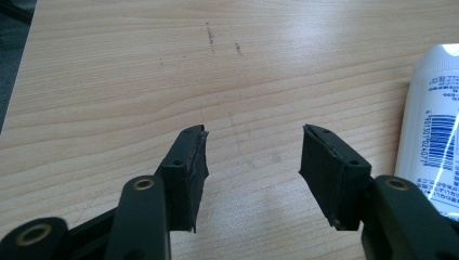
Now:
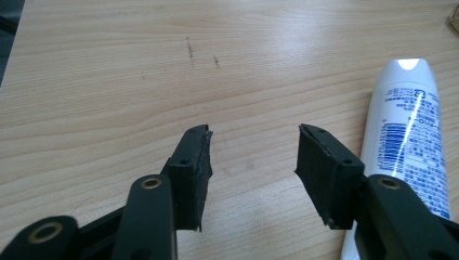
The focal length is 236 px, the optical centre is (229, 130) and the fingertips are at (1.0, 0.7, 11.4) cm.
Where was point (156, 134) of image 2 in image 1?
[176, 124]
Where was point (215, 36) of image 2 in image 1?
[236, 21]
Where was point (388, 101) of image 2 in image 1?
[432, 90]
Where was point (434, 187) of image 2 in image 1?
out of view
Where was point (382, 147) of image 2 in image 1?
[426, 142]
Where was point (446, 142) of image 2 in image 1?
out of view
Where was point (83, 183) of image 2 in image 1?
[101, 173]
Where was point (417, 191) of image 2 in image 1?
out of view
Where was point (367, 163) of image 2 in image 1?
[407, 158]
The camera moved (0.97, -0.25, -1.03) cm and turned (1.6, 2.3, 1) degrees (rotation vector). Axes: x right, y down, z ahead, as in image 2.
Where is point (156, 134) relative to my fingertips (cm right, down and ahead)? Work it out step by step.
In image 1: (176, 124)
Lens distortion: small
Corrected for the turn = (176, 124) rotated by (-1.6, -2.3, -1) degrees = (166, 132)
Parallax in x = 166 − 156 = 10 px
Pixels from centre = 166 − 229 = -63 px
Depth = (focal length × move right − pixels from centre × move ahead) ÷ parallax = (236 × 0.97 − (-63) × (-1.03)) ÷ 10 = (228.92 − 64.89) ÷ 10 = 164.03 ÷ 10 = 16.4 cm
Right of the camera = (x − centre x) × depth ÷ focal length = (156 − 229) × 16.4 ÷ 236 = -5.1 cm
Down from the camera = (y − centre y) × depth ÷ focal length = (134 − 130) × 16.4 ÷ 236 = 0.3 cm
Offset = (right, down, depth) − fingertips = (-5.1, 0.3, 16.4) − (1.0, 0.7, 11.4) = (-6.1, -0.4, 5.0) cm
Between the fingers? no
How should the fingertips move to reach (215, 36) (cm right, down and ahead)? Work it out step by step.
In image 1: (236, 21)
Lens distortion: small, but the point shifts too little to triangulate reliably
Estimated depth ≈ 22.8 cm
Right of the camera = (x − centre x) × depth ÷ focal length = (215 − 229) × 22.8 ÷ 236 = -1.4 cm
Down from the camera = (y − centre y) × depth ÷ focal length = (36 − 130) × 22.8 ÷ 236 = -9.1 cm
Offset = (right, down, depth) − fingertips = (-1.4, -9.1, 22.8) − (1.0, 0.7, 11.4) = (-2.4, -9.8, 11.4) cm
Between the fingers? no
